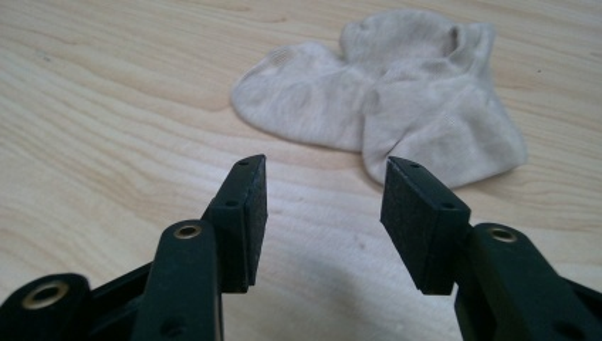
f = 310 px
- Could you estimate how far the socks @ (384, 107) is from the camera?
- Roughly 15.9 centimetres.
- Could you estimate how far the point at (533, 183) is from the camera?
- Roughly 16.0 centimetres.
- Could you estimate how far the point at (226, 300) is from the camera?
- Roughly 12.4 centimetres.
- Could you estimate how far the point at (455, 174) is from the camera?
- Roughly 15.2 centimetres.
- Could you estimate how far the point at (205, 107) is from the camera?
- Roughly 18.4 centimetres.
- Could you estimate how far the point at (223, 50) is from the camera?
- Roughly 21.6 centimetres.
